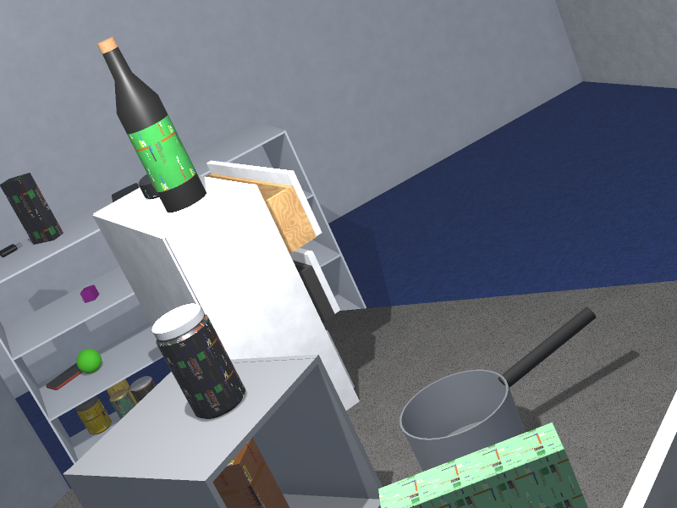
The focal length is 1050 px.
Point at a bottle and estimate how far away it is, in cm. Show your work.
Location: (152, 135)
Endpoints: (105, 39), (188, 206)
Apparent size = √((188 - 105)² + (206 - 39)²) = 186 px
Physical size ≈ 30.3 cm
Distance from the camera = focal length · physical size / apparent size = 1050 · 30.3 / 186 = 171.0 cm
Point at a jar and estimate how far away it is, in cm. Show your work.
Location: (199, 361)
Endpoints: (171, 310), (225, 413)
Apparent size = √((225 - 171)² + (413 - 310)²) = 116 px
Physical size ≈ 15.7 cm
Distance from the camera = focal length · physical size / apparent size = 1050 · 15.7 / 116 = 142.1 cm
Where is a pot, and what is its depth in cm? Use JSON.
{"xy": [473, 405], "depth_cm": 163.0}
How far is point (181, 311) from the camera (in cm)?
141.4
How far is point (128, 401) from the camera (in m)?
2.78
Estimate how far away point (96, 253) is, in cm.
462.4
